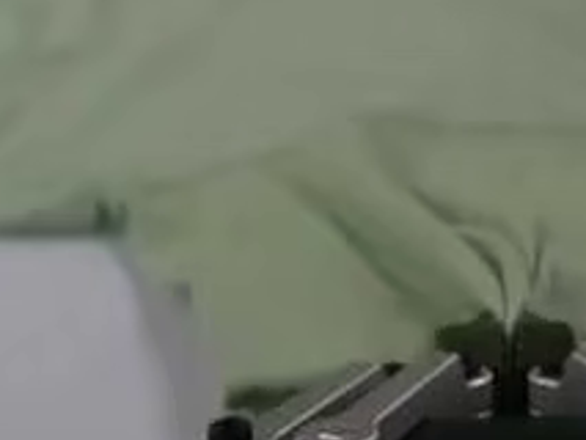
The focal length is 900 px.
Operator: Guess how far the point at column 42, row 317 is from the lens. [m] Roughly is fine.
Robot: I'd say 0.33 meters.
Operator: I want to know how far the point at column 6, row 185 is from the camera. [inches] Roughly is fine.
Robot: Roughly 15 inches.
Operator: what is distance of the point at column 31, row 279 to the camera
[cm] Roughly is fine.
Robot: 35 centimeters.
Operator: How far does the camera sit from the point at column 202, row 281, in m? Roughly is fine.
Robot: Around 0.31 meters.
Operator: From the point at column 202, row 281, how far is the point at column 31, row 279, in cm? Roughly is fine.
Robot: That's roughly 7 centimeters.
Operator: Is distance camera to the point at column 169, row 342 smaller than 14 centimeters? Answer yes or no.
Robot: No.
